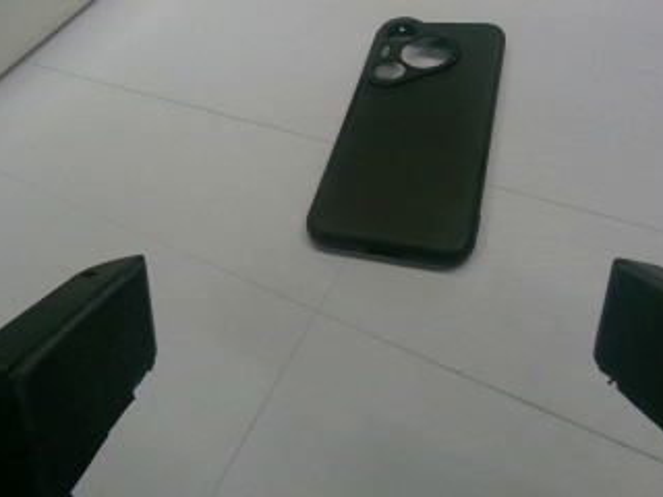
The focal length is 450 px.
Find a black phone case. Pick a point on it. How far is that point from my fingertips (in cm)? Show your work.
Where the fingertips would meet: pixel (366, 274), depth ≈ 11.2 cm
Black phone case: pixel (396, 201), depth ≈ 21.2 cm
Ahead = object depth - fingertip depth = 21.2 - 11.2 = 10.0 cm
Right of the fingertips ≈ 2.2 cm
Down from the fingertips ≈ -2.8 cm
Distance = √(ahead² + right² + down²) = √(10.0² + 2.2² + (-2.8)²) = 10.6 cm
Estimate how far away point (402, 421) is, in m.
0.169
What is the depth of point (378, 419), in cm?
17.1
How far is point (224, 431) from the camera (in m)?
0.179
